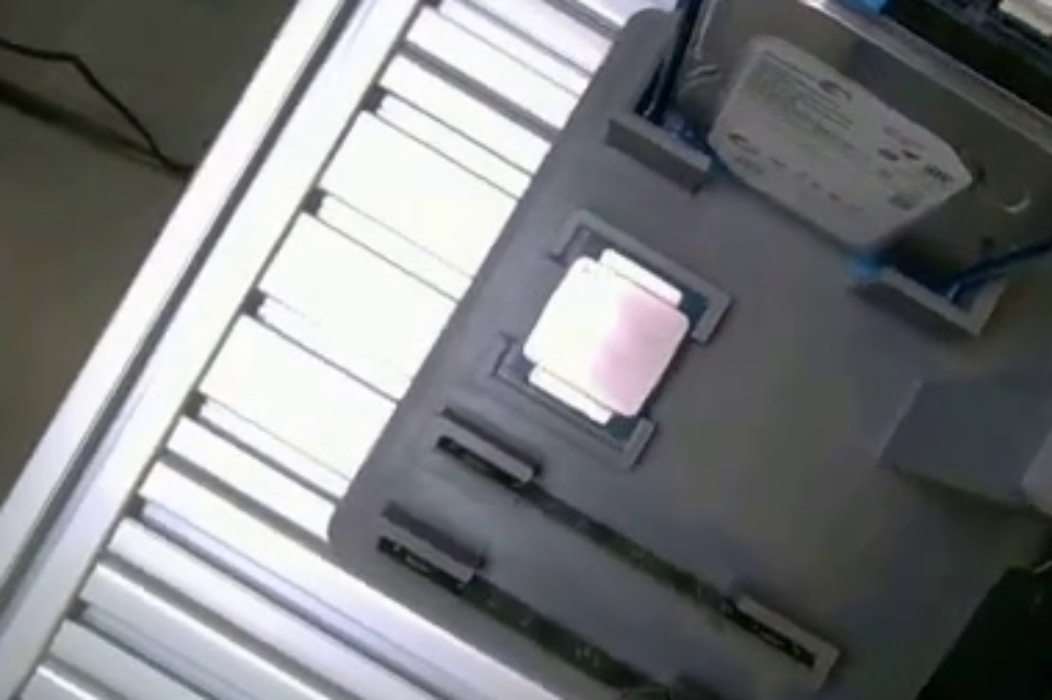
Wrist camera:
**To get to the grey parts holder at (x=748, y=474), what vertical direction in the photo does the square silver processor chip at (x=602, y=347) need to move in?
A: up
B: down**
B

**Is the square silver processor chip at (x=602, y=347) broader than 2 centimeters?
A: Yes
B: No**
A

